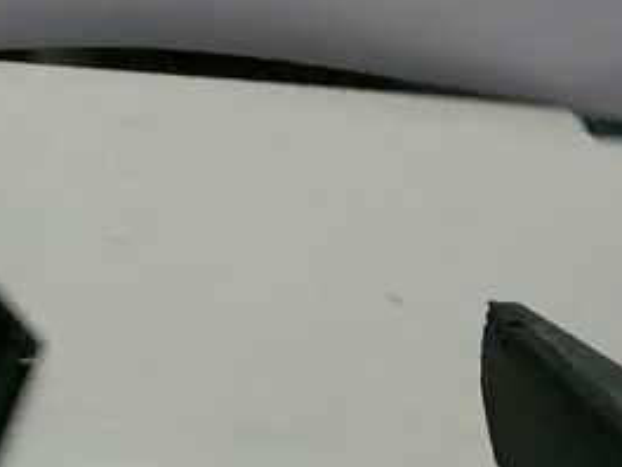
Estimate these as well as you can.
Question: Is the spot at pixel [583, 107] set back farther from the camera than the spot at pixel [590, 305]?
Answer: yes

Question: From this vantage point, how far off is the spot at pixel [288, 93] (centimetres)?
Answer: 79 centimeters

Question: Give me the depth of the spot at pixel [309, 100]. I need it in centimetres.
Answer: 79 centimeters

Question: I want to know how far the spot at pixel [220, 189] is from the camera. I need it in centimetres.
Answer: 69 centimeters

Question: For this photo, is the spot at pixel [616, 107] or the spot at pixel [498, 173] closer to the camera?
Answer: the spot at pixel [498, 173]

